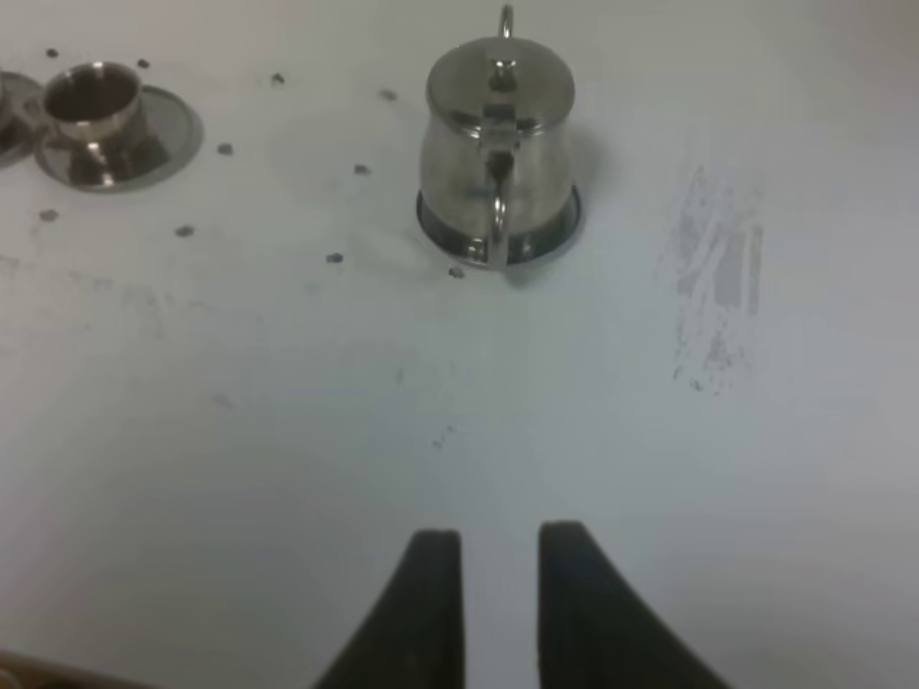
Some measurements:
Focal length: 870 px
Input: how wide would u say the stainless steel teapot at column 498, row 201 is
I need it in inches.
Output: ~2.9 inches
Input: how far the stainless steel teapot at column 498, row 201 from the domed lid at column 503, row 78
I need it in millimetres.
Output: ~60 millimetres
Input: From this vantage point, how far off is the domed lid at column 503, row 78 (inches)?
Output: ~16.9 inches
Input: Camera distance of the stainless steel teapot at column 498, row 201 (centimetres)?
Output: ~44.8 centimetres
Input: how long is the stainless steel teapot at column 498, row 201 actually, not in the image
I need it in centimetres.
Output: ~11.8 centimetres
